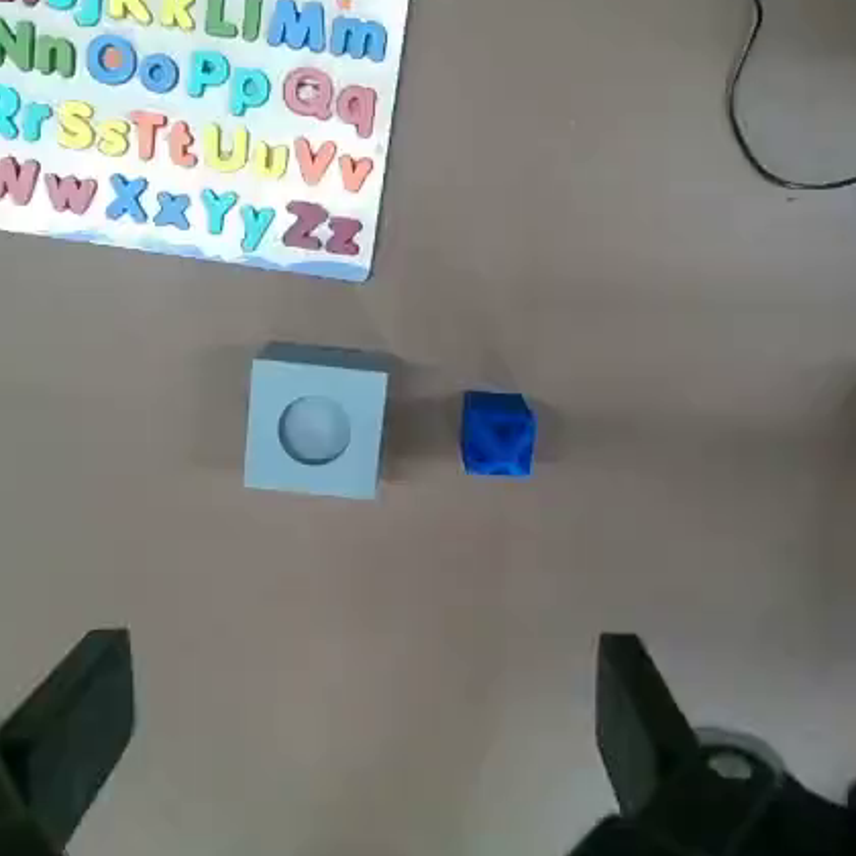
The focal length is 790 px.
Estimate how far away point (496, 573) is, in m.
0.64
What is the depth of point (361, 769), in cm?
67.8
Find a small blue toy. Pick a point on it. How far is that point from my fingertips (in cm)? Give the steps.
Where the fingertips would meet: pixel (369, 644), depth ≈ 15.6 cm
Small blue toy: pixel (500, 426), depth ≈ 54.2 cm
Forward = object depth - fingertip depth = 54.2 - 15.6 = 38.6 cm
Right of the fingertips ≈ 6.9 cm
Down from the fingertips ≈ -2.4 cm
Straight-line distance = √(forward² + right² + down²) = √(38.6² + 6.9² + (-2.4)²) = 39.3 cm
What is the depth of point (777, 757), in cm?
68.6
